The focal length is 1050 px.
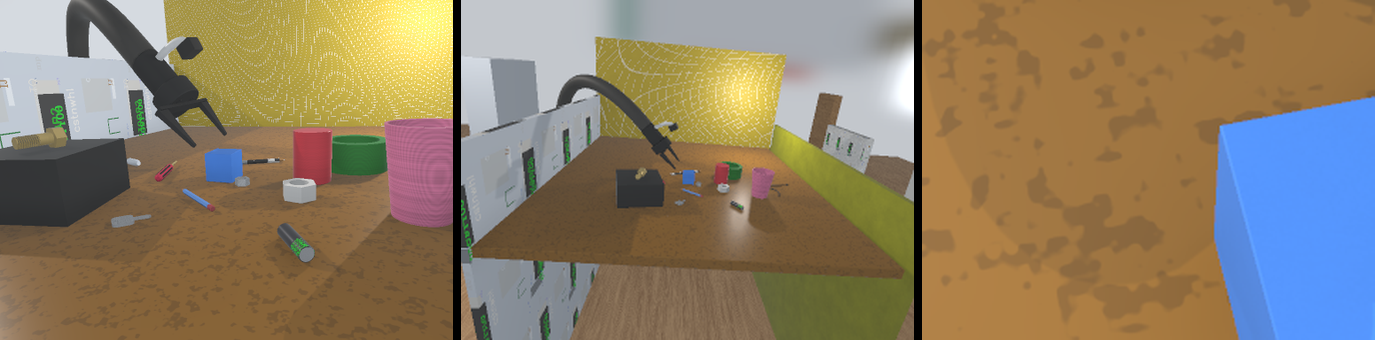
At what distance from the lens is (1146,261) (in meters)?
0.213

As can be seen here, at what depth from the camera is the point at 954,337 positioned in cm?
20.7

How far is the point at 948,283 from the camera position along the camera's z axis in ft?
0.696

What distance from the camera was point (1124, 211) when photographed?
219mm

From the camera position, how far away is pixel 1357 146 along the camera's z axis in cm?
17.3
